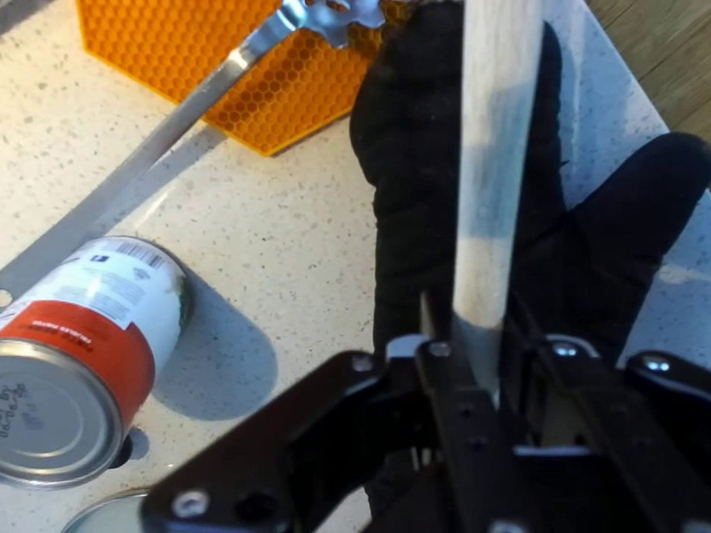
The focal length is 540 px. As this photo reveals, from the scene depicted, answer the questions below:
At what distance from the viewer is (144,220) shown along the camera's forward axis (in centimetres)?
30.3

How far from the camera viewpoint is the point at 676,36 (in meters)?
1.102

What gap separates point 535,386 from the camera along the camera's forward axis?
123mm

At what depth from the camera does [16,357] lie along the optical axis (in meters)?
0.207

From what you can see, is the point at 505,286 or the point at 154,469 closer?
the point at 505,286

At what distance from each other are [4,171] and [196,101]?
4.52 inches

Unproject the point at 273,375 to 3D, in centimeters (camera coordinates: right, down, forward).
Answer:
(-5.2, 6.9, 34.6)

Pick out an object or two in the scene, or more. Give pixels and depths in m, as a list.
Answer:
- orange mat [157,44]: 0.259 m
- wooden spoon [495,163]: 0.122 m

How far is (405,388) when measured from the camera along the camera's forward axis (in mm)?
121

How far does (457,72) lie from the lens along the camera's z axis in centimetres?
23.1

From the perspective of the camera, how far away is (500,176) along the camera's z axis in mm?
123

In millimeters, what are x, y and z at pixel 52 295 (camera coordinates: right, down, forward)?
(-130, 13, 238)

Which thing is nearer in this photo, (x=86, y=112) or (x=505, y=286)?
(x=505, y=286)

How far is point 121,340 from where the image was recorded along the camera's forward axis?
0.773 ft

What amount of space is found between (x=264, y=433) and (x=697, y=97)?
1353 millimetres

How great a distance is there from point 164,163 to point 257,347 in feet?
0.398

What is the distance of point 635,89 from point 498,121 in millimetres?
202

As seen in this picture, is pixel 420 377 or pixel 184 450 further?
pixel 184 450
